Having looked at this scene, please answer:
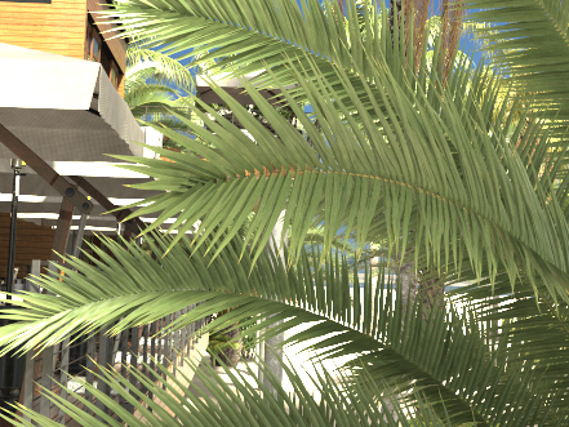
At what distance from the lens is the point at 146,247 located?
39293mm

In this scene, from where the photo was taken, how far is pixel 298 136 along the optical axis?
2.16 m

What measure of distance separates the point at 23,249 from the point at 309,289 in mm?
18738

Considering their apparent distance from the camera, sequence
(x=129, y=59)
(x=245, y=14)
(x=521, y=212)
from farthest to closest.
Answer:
(x=129, y=59)
(x=245, y=14)
(x=521, y=212)

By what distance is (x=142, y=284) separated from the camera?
13.0ft

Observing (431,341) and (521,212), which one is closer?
(521,212)

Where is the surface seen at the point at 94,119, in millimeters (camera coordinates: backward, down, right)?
(-7196, -596, -1200)

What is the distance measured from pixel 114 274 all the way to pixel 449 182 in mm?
1832

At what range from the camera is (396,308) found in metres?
3.87

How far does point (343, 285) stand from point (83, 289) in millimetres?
917

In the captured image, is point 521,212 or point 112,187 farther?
point 112,187

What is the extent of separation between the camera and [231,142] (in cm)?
203

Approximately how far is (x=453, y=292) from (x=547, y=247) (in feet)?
5.27

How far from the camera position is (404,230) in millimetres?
2209

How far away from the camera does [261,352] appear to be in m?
28.0

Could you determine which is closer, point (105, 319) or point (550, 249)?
point (550, 249)

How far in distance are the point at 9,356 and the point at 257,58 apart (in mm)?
4758

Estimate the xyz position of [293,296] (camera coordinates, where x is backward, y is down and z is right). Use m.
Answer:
(-3.88, 0.28, 0.03)

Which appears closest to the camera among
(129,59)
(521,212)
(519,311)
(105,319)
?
(521,212)

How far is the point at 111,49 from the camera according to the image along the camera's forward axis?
26.8 meters

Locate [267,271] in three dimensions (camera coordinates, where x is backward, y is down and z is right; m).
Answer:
(-3.92, 0.20, -0.06)

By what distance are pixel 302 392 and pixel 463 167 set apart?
0.80m

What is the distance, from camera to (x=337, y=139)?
7.28 ft
